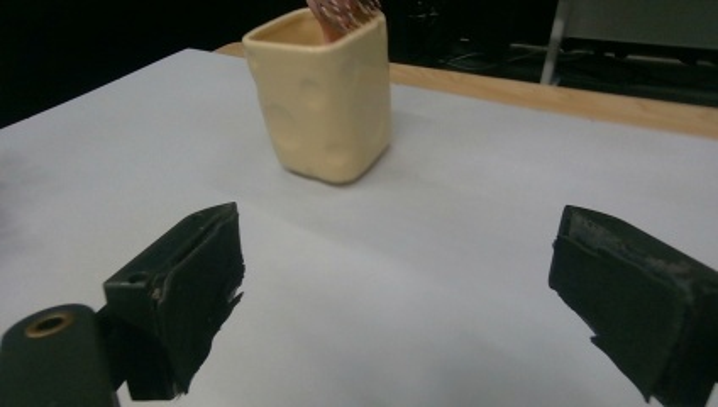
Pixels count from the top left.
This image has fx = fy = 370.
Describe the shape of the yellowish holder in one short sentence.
It is a boxy, four-sided holder with rounded corners and an open top.
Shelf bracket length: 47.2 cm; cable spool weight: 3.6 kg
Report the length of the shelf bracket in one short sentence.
The shelf bracket is 47.2 cm long.
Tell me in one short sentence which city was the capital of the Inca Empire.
Cusco was the capital of the Inca Empire.
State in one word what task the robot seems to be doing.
Grasping
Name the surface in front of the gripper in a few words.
A white tabletop with wooden edging
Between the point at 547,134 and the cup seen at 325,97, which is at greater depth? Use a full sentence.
Of the two, the point at 547,134 and the cup seen at 325,97, the farther is the point at 547,134.
